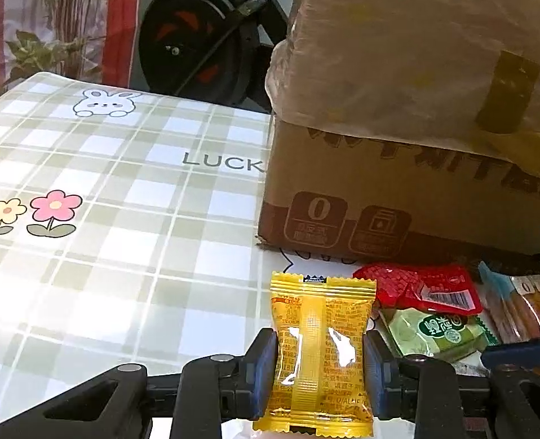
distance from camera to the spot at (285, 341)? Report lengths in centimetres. 15.2 cm
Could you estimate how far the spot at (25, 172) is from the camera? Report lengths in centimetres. 31.2 cm
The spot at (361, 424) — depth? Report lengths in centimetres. 13.0 cm
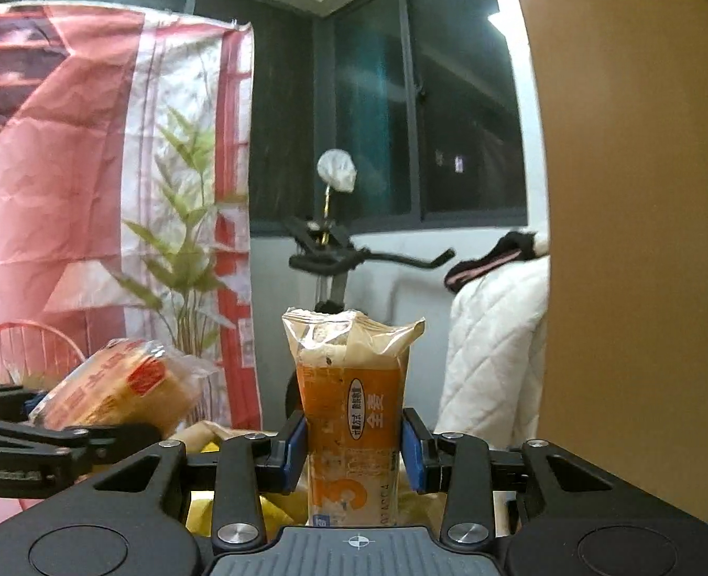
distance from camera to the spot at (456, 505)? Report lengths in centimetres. 6.2 cm
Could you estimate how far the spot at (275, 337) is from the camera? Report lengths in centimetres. 159.1 cm
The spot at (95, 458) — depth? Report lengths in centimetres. 13.0 cm
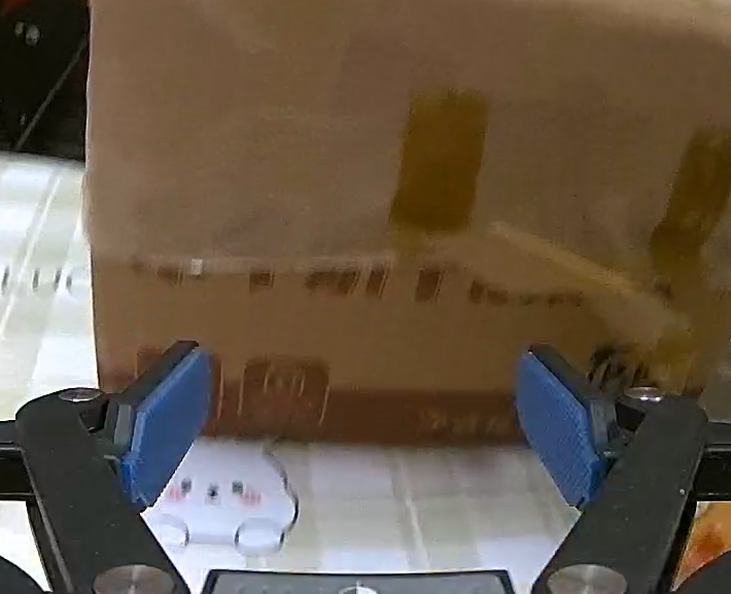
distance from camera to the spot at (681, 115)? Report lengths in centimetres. 26.1 cm
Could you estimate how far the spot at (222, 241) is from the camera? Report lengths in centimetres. 27.3 cm
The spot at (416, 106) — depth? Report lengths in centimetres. 24.7 cm
